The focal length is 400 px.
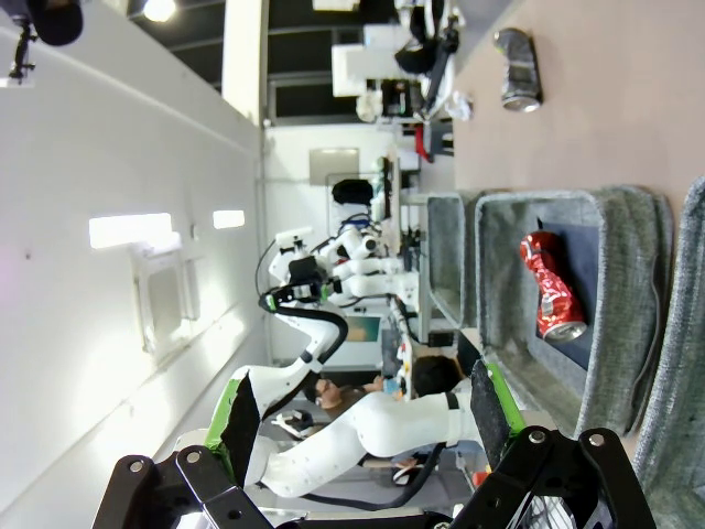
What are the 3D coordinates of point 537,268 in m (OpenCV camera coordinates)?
(0.212, -0.008, 0.420)

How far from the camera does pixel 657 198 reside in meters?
0.253

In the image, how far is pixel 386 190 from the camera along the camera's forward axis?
2.406 meters

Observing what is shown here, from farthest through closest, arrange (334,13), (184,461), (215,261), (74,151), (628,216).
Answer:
(334,13), (215,261), (74,151), (628,216), (184,461)

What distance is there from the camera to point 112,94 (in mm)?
2132

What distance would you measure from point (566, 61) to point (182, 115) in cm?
349.1

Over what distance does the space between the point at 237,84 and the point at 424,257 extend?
4292 mm

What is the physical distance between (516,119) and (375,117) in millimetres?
4050

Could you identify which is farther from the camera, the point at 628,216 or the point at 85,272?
the point at 85,272

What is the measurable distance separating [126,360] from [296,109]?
14.303 ft

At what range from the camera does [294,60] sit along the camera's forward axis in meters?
5.362

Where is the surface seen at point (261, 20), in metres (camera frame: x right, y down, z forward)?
(-1.269, -3.703, 4.943)

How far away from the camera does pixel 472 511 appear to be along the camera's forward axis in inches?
2.85

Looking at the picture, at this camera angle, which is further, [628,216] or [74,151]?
[74,151]

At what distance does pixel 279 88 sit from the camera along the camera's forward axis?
5.412m

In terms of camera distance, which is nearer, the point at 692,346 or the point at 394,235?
the point at 692,346

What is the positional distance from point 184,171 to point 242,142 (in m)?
1.828

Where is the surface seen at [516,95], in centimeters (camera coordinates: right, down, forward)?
(21.6, -23.3, 45.4)

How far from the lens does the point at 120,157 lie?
90.83 inches

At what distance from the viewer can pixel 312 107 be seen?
5432 millimetres

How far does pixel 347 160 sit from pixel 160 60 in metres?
3.152

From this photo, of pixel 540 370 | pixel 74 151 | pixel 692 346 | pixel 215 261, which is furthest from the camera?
pixel 215 261

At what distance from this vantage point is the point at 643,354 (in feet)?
0.852
